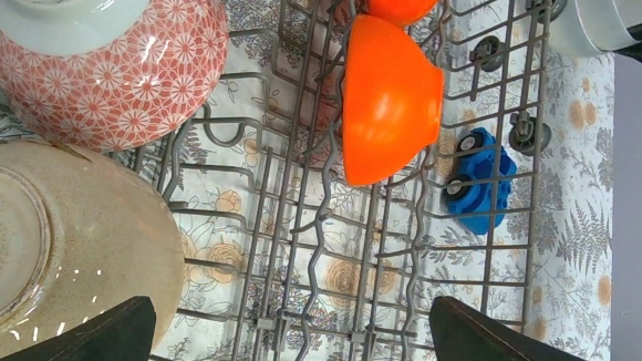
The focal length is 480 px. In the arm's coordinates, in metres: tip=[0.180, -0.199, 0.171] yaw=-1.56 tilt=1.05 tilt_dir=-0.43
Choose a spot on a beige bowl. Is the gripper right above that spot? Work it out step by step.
Beige bowl: at (18, 256)
Going straight down, the gripper lands at: (184, 285)
Error right in the picture ≈ -0.069 m
Error up in the picture ≈ 0.014 m
Picture right, in the arm's axes = (cos(yaw), sin(yaw)) = (cos(-1.56), sin(-1.56)) = (0.011, -1.000)
Picture up, in the arm's axes = (-sin(yaw), cos(yaw)) = (1.000, 0.011)
Move = error right * picture right + error up * picture up = -0.069 * (0.011, -1.000) + 0.014 * (1.000, 0.011) = (0.013, 0.069) m
New position = tip + move = (0.180, -0.199) + (0.013, 0.069) = (0.193, -0.130) m
Length of the move = sqrt(0.013^2 + 0.069^2) = 0.070 m
Lined up (within 0.02 m)? 0.070 >= 0.02, so no
